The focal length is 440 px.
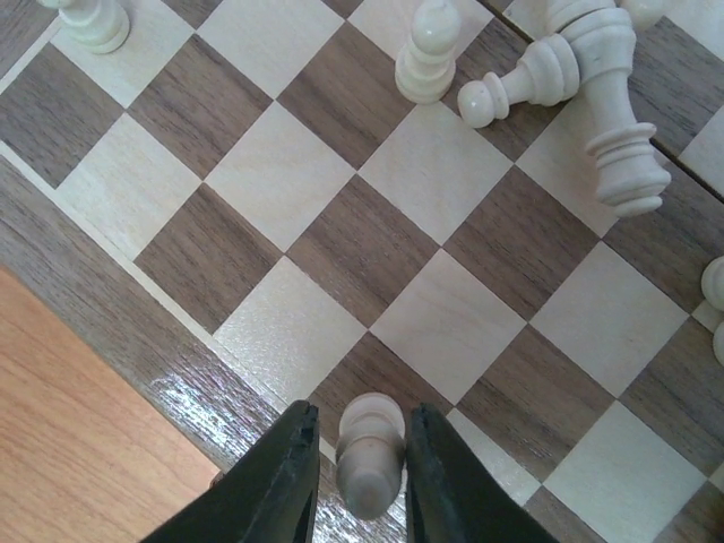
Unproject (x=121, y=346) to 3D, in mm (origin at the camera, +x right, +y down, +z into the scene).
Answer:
(-67, 21, 122)

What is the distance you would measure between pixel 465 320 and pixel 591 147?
5.3 centimetres

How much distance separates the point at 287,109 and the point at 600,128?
80 mm

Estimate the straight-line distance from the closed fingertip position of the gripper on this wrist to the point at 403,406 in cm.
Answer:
2.5

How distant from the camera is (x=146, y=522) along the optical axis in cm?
14.3

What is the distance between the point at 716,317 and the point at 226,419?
133mm

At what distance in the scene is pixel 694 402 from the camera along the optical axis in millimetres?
115

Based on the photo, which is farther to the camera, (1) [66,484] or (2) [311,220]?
(1) [66,484]

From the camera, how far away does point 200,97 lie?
0.123m

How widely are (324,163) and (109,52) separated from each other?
0.070 meters

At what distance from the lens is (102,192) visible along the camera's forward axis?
0.405ft

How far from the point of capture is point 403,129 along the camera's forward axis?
121mm

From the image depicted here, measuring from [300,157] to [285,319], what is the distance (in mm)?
44

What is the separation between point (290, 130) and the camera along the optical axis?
4.80 inches

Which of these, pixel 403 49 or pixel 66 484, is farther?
pixel 66 484

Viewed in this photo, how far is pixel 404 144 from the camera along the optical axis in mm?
120

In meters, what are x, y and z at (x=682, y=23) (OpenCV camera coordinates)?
(0.087, -0.067, 0.119)

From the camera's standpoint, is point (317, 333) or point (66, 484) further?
point (66, 484)

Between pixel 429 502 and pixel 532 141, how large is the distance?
0.308 ft

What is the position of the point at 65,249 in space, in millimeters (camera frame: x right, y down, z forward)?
(-84, -6, 123)

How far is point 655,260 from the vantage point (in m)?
0.117

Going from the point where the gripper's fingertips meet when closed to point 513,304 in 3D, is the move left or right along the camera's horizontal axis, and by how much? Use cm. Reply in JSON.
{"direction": "right", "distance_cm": 3.9}

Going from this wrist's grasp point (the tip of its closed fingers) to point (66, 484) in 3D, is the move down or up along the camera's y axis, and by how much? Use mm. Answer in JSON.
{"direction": "down", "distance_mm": 38}

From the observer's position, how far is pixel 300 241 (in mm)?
121

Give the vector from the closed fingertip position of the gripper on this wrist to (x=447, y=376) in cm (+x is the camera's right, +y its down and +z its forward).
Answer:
(2.1, -0.4, 2.2)
